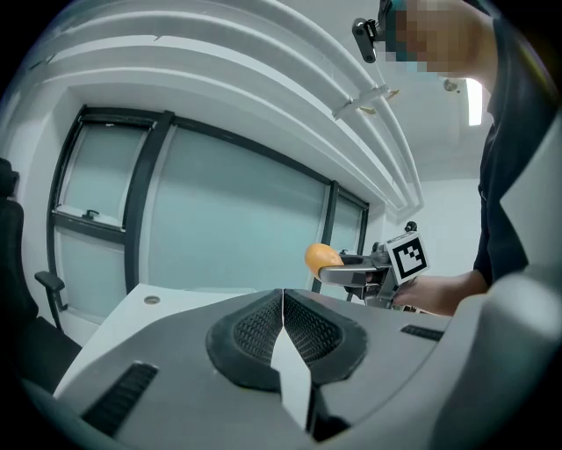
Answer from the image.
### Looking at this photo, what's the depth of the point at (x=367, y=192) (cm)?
152 cm.

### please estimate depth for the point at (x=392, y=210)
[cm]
201 cm.

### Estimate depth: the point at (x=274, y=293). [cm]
10 cm.

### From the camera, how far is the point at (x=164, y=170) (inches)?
28 in.

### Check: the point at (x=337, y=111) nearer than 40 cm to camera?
No.

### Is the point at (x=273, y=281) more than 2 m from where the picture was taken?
No.

